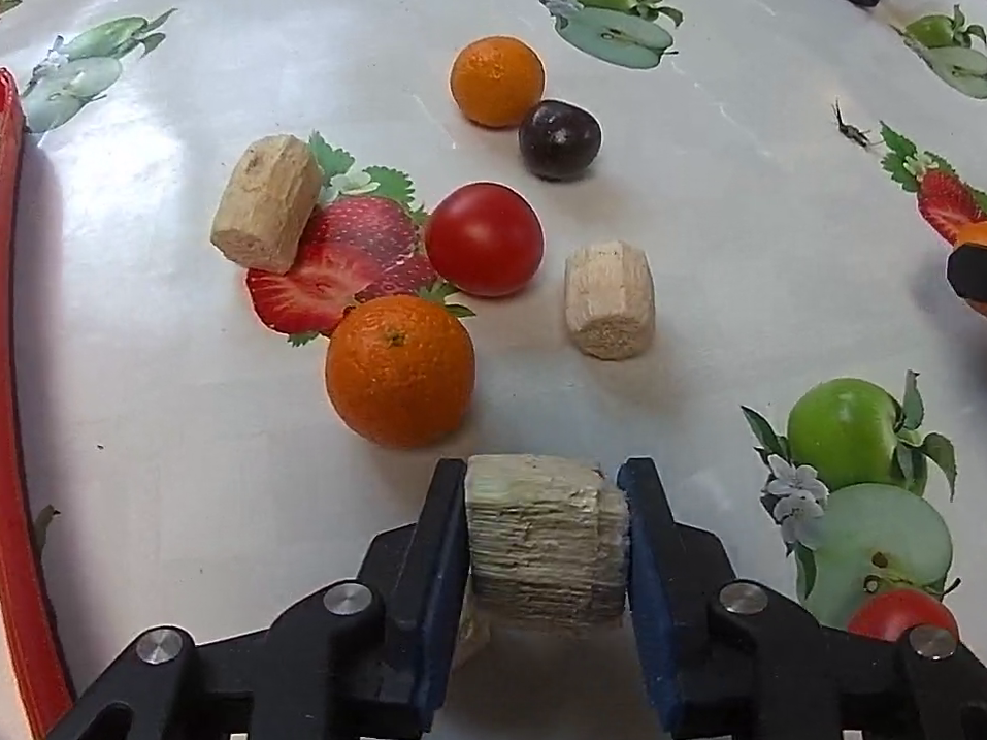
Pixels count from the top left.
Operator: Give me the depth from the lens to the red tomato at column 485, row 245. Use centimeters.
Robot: The red tomato at column 485, row 245 sits about 16.9 cm away.
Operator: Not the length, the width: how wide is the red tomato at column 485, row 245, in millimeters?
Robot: About 33 mm.
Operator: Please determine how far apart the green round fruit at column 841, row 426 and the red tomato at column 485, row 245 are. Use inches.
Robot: My estimate is 4.7 in.
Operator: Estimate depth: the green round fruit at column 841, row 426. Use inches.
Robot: 6.9 in.
